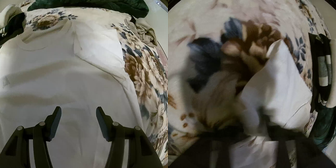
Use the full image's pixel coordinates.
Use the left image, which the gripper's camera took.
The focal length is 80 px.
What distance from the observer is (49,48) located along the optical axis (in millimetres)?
119

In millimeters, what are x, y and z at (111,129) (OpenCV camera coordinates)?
(27, 43, 63)

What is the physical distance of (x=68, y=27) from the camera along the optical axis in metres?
0.136

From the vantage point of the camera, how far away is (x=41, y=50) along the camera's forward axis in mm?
117

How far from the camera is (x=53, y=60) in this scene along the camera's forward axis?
0.113 meters

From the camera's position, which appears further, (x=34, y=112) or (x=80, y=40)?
(x=80, y=40)

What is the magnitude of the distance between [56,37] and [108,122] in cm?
16.1

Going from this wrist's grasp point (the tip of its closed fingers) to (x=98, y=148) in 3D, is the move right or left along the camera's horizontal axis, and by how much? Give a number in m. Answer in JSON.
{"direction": "right", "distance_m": 0.030}

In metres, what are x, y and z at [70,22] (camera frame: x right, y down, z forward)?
(-0.027, -0.146, 0.143)

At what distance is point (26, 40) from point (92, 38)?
14.1cm

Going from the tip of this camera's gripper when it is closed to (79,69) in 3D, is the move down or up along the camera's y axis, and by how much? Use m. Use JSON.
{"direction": "up", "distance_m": 0.063}

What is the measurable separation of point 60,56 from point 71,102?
0.241 feet

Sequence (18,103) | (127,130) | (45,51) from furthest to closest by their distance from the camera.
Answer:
(45,51) > (18,103) > (127,130)

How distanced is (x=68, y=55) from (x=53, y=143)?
13.0 cm

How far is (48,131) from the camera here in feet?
0.190

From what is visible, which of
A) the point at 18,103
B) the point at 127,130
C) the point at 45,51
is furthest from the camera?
the point at 45,51

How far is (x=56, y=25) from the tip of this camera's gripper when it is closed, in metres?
0.188

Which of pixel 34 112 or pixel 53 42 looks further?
pixel 53 42

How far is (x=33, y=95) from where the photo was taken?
3.68 inches

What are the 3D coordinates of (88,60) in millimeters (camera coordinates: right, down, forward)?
(7, -38, 122)

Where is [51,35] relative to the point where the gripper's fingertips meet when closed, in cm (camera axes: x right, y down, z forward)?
(-5.4, -14.0, 0.0)

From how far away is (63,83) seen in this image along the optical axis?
0.104m

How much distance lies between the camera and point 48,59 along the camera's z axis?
0.113 meters

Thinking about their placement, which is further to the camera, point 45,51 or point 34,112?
point 45,51

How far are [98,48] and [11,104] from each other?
6.90 inches

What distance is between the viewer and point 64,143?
0.079 m
